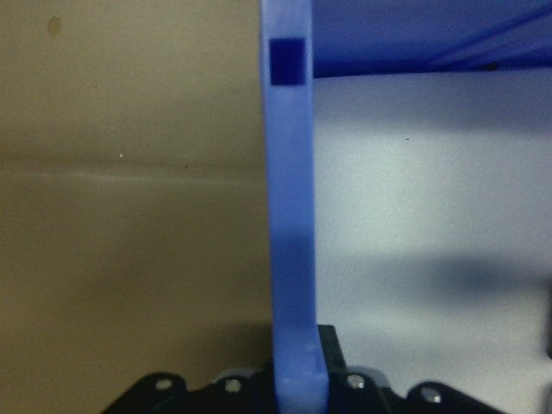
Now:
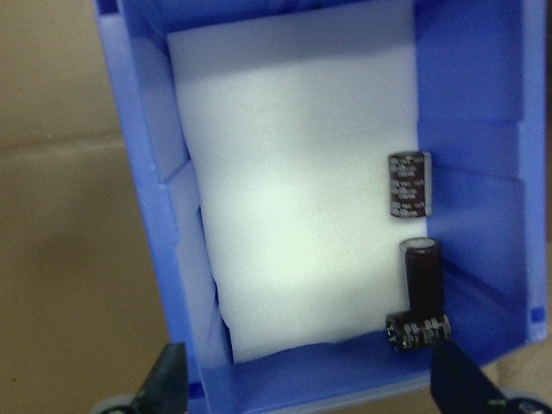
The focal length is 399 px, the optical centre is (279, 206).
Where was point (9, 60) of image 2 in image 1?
[94, 49]
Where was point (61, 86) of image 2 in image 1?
[152, 97]
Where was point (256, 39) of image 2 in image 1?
[425, 100]
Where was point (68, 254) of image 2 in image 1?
[109, 300]
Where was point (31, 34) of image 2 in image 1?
[130, 22]
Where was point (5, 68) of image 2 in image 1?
[86, 58]
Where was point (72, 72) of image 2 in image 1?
[170, 82]
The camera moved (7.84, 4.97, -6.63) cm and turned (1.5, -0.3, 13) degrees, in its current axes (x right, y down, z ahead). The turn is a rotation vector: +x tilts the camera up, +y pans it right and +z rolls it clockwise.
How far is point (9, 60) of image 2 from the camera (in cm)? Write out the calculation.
In image 1: (94, 49)
Lens distortion: small
Corrected for the turn = (94, 49) rotated by (-1.5, 0.3, -13) degrees = (69, 106)
Disparity in x = 69 − 9 = 60 px
Pixels from centre = 69 − 279 = -210 px
Depth = (focal length × move right − pixels from centre × move ahead) / disparity = (399 × 7.84 − (-210) × (-6.63)) / 60 = (3128.16 − 1392.3) / 60 = 1735.86 / 60 = 28.9 cm
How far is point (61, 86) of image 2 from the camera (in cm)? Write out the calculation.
In image 1: (152, 97)
Lens distortion: small
Corrected for the turn = (152, 97) rotated by (-1.5, 0.3, -13) degrees = (135, 139)
Disparity in x = 135 − 61 = 74 px
Pixels from centre = 135 − 279 = -144 px
Depth = (focal length × move right − pixels from centre × move ahead) / disparity = (399 × 7.84 − (-144) × (-6.63)) / 74 = (3128.16 − 954.72) / 74 = 2173.44 / 74 = 29.4 cm
